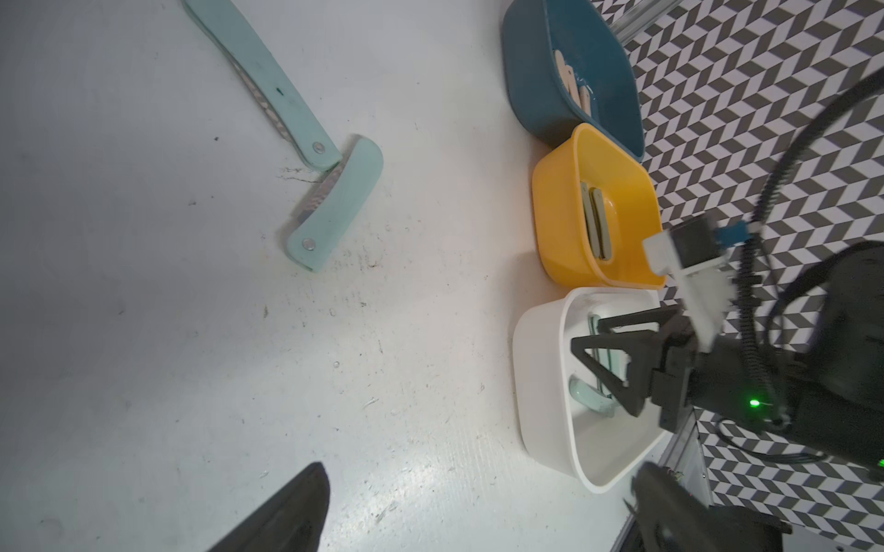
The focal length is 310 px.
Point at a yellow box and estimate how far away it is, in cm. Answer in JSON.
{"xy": [587, 159], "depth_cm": 40.4}
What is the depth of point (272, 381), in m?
0.169
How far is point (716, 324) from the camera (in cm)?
22.7
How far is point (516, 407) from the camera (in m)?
0.302
